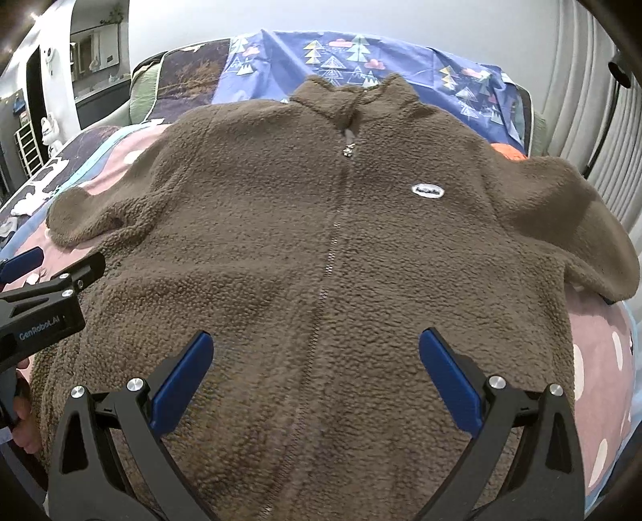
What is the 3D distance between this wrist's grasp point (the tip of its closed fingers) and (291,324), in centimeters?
5.8

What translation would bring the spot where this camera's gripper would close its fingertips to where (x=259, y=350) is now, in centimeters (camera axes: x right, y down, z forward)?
(-4.2, 2.6, 3.7)

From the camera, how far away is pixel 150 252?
22.7cm

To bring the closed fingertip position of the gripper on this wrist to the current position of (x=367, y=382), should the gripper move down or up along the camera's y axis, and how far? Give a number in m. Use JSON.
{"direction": "down", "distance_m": 0.043}

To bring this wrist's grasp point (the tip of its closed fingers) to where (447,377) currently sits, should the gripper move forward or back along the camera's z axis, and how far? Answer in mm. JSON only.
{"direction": "back", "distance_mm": 50}

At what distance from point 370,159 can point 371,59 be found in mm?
873

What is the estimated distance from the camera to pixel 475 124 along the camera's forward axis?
0.78 metres

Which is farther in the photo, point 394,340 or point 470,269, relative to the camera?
point 470,269

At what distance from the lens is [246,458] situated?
10.6 cm

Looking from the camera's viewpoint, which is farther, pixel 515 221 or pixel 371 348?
pixel 515 221

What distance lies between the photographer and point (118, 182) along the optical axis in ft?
1.21

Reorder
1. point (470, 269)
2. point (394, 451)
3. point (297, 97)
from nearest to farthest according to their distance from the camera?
point (394, 451) → point (470, 269) → point (297, 97)

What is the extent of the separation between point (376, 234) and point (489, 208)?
0.535 ft

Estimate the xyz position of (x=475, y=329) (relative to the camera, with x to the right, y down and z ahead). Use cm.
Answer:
(13.0, 5.4, 16.8)

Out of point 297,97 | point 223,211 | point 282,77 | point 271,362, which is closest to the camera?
point 271,362

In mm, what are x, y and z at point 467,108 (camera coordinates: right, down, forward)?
(646, -667, 761)

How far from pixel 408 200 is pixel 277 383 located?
0.25 meters

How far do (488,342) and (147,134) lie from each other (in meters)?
0.92

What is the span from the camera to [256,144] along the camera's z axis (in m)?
0.30

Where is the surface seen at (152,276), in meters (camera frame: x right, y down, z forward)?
(-0.149, 0.012, 0.190)

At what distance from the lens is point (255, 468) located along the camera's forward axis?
0.10m

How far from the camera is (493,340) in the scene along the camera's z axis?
154 millimetres

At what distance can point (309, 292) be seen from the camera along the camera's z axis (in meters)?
0.20

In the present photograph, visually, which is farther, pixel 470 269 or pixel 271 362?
pixel 470 269

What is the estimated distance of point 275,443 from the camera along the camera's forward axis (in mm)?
114

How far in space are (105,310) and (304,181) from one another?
264mm

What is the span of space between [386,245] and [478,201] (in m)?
0.15
